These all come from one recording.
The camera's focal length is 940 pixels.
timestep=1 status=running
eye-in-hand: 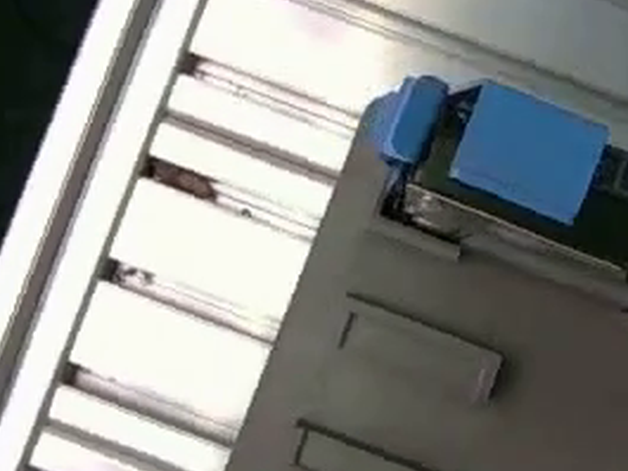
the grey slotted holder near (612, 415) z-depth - 0.321m
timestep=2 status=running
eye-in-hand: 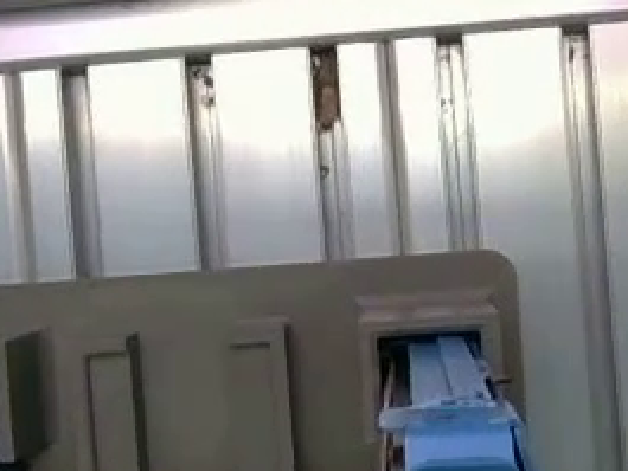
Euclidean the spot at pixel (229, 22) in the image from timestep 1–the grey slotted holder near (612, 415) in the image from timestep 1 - 0.196m
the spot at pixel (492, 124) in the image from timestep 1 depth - 0.178m
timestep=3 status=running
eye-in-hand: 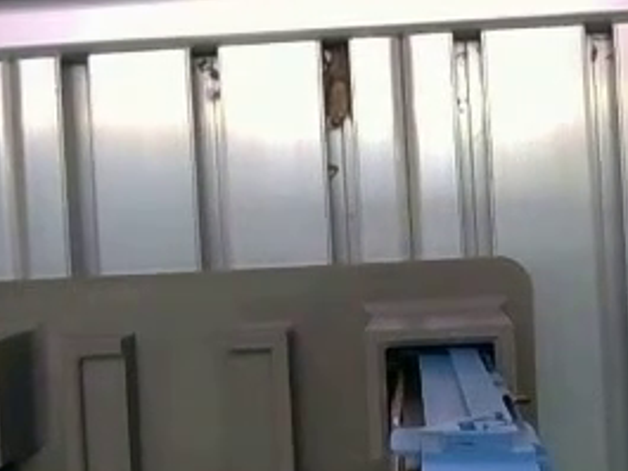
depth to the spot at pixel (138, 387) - 0.286m
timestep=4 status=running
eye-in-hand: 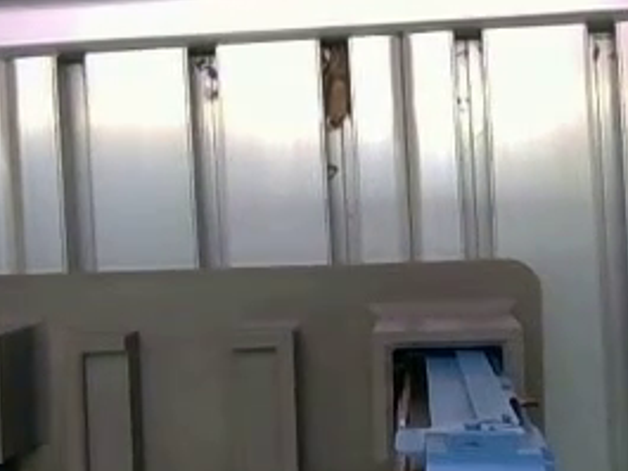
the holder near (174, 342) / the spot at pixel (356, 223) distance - 0.064m
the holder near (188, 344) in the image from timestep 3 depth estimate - 0.284m
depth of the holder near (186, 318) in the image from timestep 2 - 0.297m
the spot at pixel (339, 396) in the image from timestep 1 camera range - 0.332m
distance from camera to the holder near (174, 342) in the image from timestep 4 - 0.282m
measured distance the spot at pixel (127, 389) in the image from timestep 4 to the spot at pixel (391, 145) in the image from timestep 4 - 0.104m
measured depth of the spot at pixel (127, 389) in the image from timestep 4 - 0.277m
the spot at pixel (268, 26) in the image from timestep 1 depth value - 0.345m
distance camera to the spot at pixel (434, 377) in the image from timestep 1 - 0.322m
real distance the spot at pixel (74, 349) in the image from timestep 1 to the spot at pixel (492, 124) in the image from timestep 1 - 0.218m
